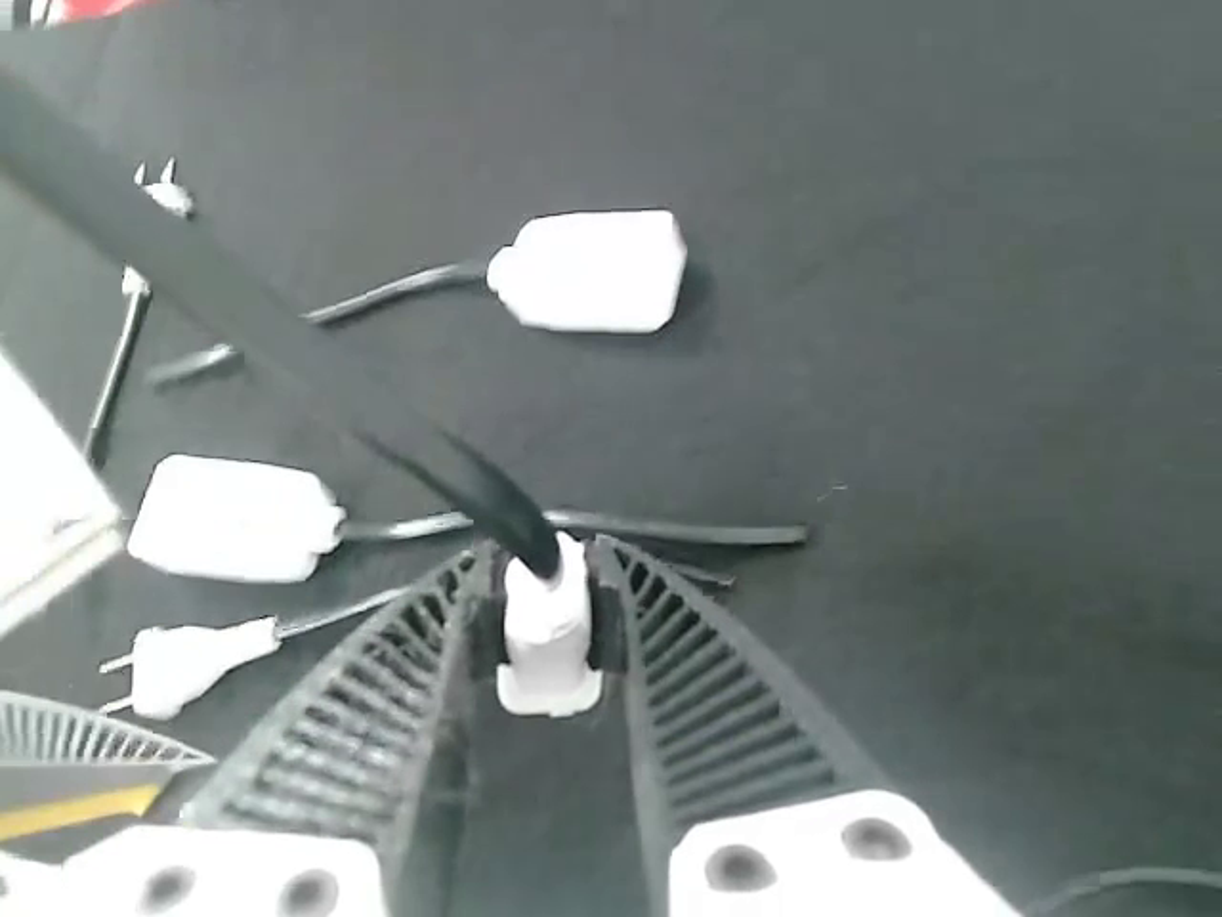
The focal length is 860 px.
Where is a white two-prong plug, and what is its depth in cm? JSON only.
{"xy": [545, 650], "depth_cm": 11.6}
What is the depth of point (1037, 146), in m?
0.261
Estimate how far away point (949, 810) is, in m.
0.188
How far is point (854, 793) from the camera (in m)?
0.084
